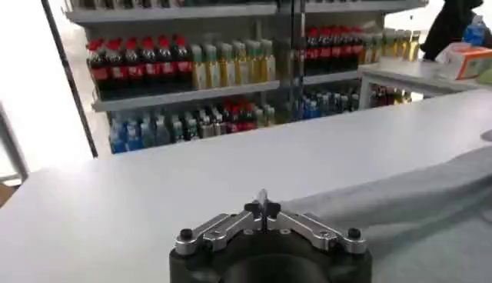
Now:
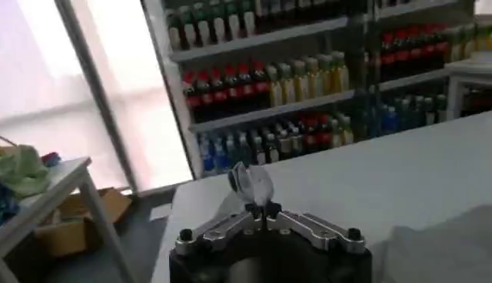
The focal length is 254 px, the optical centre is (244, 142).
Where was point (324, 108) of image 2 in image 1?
[250, 97]
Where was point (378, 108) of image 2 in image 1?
[301, 102]
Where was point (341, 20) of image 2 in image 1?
[270, 7]
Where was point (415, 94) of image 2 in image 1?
[334, 91]
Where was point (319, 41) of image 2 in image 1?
[250, 26]
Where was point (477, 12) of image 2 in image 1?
[385, 24]
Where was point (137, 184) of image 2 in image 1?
[27, 170]
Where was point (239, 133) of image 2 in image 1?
[157, 117]
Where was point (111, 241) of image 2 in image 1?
out of view
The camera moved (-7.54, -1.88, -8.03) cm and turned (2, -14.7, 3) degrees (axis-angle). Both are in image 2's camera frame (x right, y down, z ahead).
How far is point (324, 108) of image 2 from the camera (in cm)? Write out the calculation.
In image 1: (250, 97)
Lens distortion: small
Without the rotation = (250, 97) rotated by (-2, 14.7, -3) degrees = (315, 103)
Parallax in x = 315 - 324 = -9 px, too small to triangulate
Depth by eye: about 153.0 cm
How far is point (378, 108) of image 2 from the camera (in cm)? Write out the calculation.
In image 1: (301, 102)
Lens distortion: small
Without the rotation = (301, 102) rotated by (-2, 14.7, -3) degrees = (373, 103)
Parallax in x = 373 - 378 = -5 px, too small to triangulate
Depth by eye: about 123.4 cm
